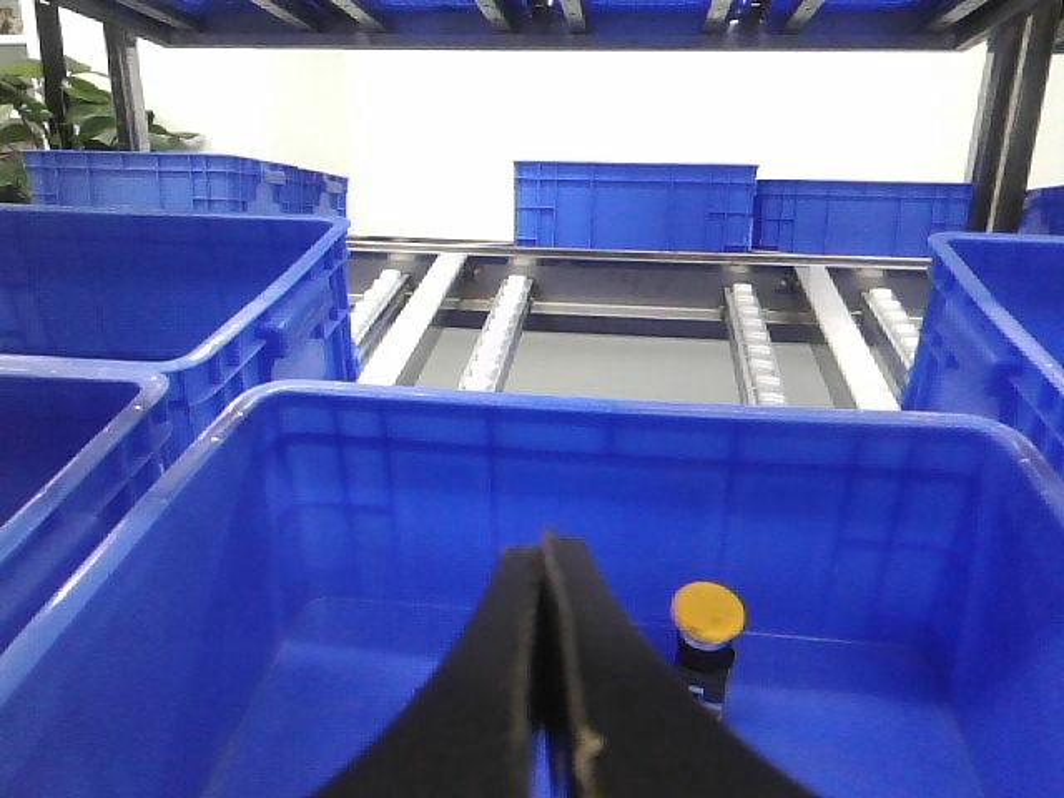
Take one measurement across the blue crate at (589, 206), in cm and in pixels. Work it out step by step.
Actual size ~ 41.6 cm
Edge pixels: (515, 204), (751, 208)
Apparent size = sqrt((751 - 515)**2 + (208 - 204)**2) = 236 px
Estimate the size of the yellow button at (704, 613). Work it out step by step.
Actual size ~ 3.7 cm
Edge pixels: (672, 613), (743, 613)
Apparent size = 743 - 672 = 71 px
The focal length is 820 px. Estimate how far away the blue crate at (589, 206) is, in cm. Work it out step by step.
Depth = focal length * actual size / apparent size = 820 * 41.6 / 236 = 144.5 cm
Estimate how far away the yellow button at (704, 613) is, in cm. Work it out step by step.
Depth = focal length * actual size / apparent size = 820 * 3.7 / 71 = 42.7 cm
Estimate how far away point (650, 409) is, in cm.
45.7
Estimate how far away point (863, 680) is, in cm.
48.8
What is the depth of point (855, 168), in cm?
198.8
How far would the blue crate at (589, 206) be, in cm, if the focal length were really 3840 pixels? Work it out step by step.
Depth = focal length * actual size / apparent size = 3840 * 41.6 / 236 = 676.9 cm
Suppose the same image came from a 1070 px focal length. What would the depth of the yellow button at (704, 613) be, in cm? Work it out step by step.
Depth = focal length * actual size / apparent size = 1070 * 3.7 / 71 = 55.8 cm
